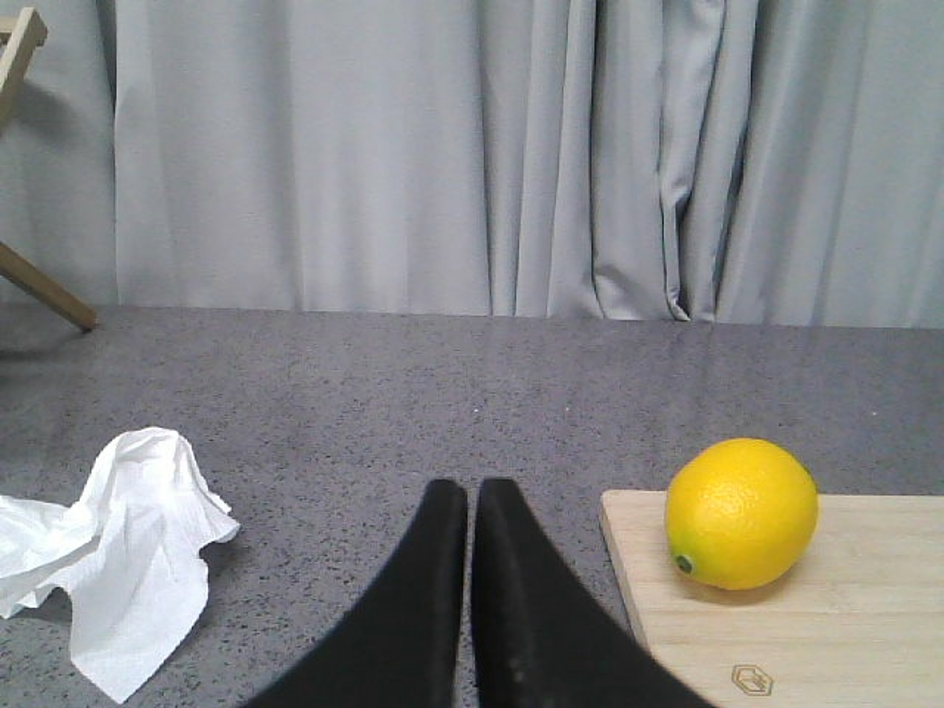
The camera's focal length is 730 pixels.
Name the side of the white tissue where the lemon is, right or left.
Right.
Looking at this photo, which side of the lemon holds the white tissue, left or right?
Left.
